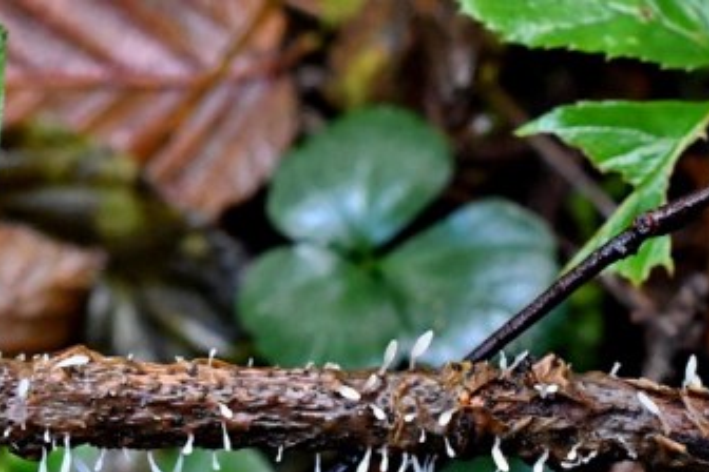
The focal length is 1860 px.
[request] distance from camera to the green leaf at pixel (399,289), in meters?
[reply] 0.293
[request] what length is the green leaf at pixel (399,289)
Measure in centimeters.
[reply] 4.9
